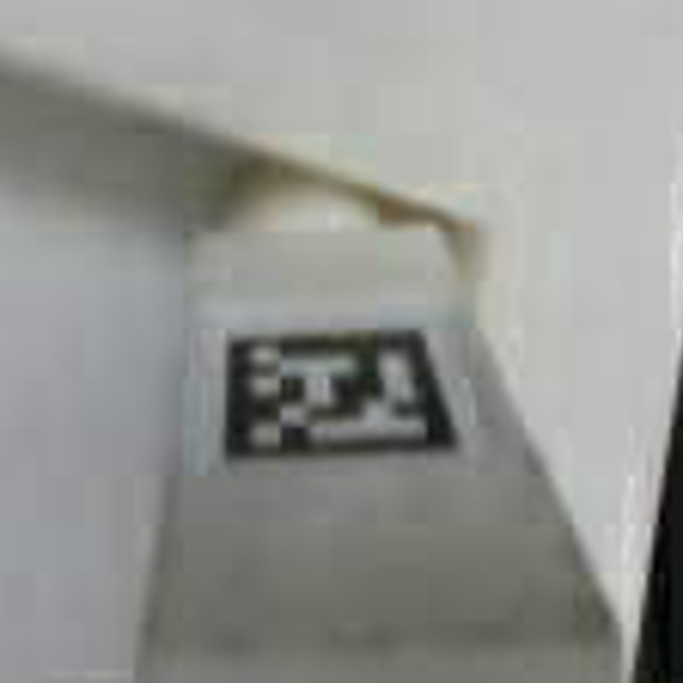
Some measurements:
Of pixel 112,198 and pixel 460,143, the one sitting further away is pixel 112,198.
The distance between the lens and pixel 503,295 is 0.122 m.
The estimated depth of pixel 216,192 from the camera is 0.142 m.
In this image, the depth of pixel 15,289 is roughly 0.141 m.
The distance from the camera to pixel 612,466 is 0.127 m.
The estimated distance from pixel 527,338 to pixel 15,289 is 0.074 m.
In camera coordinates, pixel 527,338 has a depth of 0.123 m.
